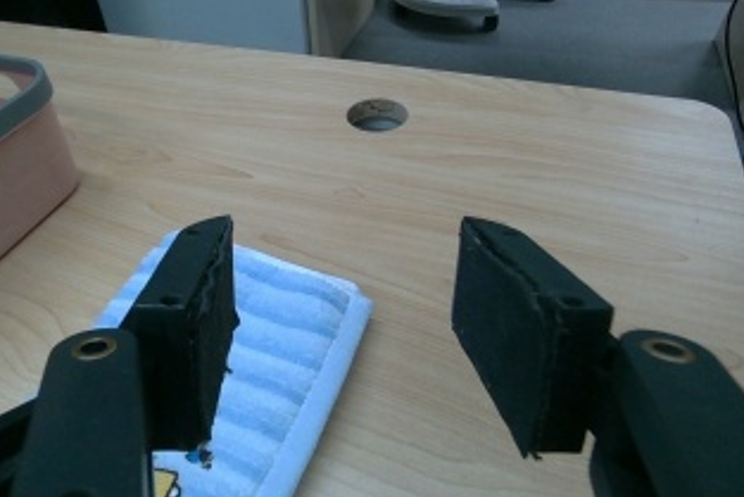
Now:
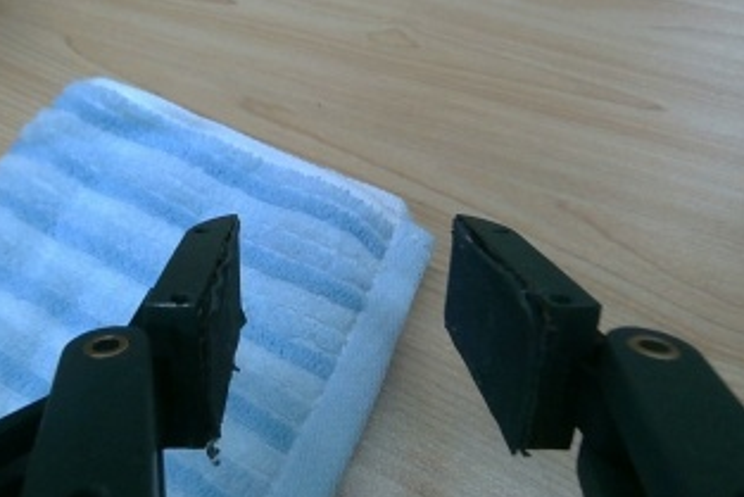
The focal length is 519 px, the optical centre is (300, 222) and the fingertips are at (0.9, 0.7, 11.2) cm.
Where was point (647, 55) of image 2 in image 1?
[500, 193]
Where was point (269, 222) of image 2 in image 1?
[284, 298]
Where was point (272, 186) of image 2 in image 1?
[284, 280]
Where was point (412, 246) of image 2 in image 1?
[360, 306]
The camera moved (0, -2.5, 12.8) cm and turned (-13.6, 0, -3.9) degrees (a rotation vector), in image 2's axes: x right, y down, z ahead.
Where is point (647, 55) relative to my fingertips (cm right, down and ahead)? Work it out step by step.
In image 1: (500, 193)
Lens distortion: small
With the camera's turn undone = (500, 193) rotated by (13.6, 0, 3.9) degrees = (514, 80)
Disparity in x = 514 - 647 = -133 px
Pixels from centre = 514 - 300 = 214 px
Depth = (focal length * move right - pixels from centre * move ahead) / disparity = (519 * 0 - 214 * 12.8) / (-133) = (0 - 2739.2) / (-133) = -2739.2 / (-133) = 20.6 cm
Right of the camera = (x - centre x) * depth / focal length = (647 - 300) * 20.6 / 519 = 13.8 cm
Down from the camera = (y - centre y) * depth / focal length = (55 - 222) * 20.6 / 519 = -6.6 cm
Offset = (right, down, depth) - fingertips = (13.8, -6.6, 20.6) - (0.9, 0.7, 11.2) = (12.9, -7.3, 9.4) cm
Between the fingers? no
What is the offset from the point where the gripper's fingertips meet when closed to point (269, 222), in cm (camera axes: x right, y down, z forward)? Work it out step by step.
In image 1: (284, 298)
Lens distortion: small
With the camera's turn undone = (284, 298) rotated by (13.6, 0, 3.9) degrees = (283, 173)
Disparity in y = 173 - 222 = -49 px
Pixels from centre = 173 - 222 = -49 px
Depth = (focal length * move down - pixels from centre * move ahead) / disparity = (519 * (-2.5) - (-49) * 12.8) / (-49) = (-1297.5 - (-627.2)) / (-49) = -670.3 / (-49) = 13.7 cm
Right of the camera = (x - centre x) * depth / focal length = (269 - 300) * 13.7 / 519 = -0.8 cm
Down from the camera = (y - centre y) * depth / focal length = (222 - 222) * 13.7 / 519 = 0.0 cm
Offset = (right, down, depth) - fingertips = (-0.8, 0.0, 13.7) - (0.9, 0.7, 11.2) = (-1.7, -0.7, 2.5) cm
Between the fingers? no
